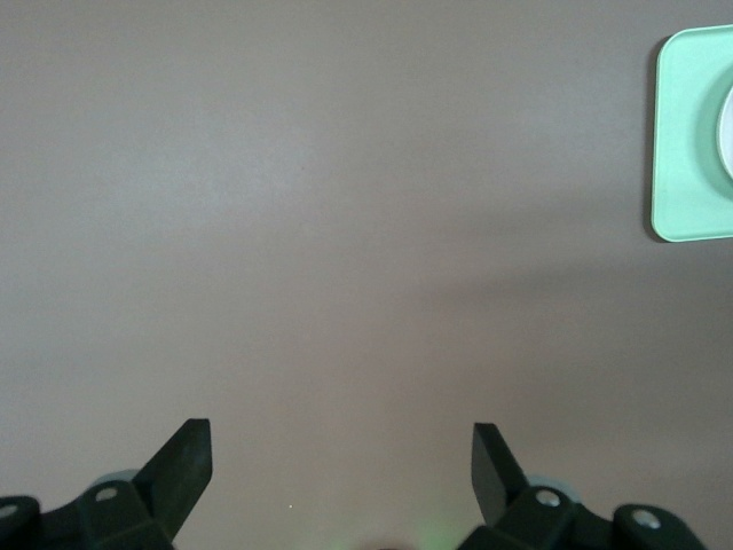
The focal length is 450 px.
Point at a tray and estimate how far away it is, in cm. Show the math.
Pixel: (691, 180)
Endpoints: (692, 29), (692, 240)
Size in the image = 240 - 29 = 211 px
Real size ~ 26.7 cm
Distance = focal length * real size / size in the image = 450 * 26.7 / 211 = 56.9 cm
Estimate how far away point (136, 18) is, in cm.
55.3
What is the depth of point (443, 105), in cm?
57.2
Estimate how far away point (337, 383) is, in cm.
64.0
